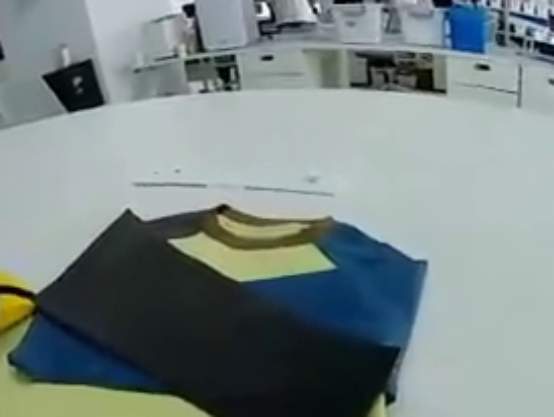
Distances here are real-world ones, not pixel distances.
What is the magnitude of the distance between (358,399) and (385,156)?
1.410 ft

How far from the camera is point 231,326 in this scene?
298 mm

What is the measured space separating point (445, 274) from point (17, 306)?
0.38m

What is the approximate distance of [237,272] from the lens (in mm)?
364

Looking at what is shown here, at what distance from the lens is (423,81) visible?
442.3 centimetres

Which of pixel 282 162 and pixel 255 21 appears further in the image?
pixel 255 21

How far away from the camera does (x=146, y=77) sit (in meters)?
2.98

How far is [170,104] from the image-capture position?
112.2cm

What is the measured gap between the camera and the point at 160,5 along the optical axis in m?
3.10

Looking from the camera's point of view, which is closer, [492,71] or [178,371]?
[178,371]

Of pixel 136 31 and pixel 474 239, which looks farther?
pixel 136 31

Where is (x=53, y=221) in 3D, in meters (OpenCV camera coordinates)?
(-0.301, 0.006, 0.527)

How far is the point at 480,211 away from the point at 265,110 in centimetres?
56.5

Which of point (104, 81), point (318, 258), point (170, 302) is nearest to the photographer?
point (170, 302)

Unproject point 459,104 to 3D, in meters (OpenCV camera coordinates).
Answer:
(0.413, -0.254, 0.890)

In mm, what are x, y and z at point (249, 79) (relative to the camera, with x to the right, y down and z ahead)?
(-134, -761, 2434)

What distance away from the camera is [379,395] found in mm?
223

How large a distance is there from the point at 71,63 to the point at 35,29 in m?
0.47

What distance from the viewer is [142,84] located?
9.720 ft

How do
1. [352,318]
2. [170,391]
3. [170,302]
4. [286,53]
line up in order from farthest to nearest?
[286,53] → [170,302] → [352,318] → [170,391]

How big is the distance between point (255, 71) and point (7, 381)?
7.668ft

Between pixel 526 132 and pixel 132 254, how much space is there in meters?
0.73

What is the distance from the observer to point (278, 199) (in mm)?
495
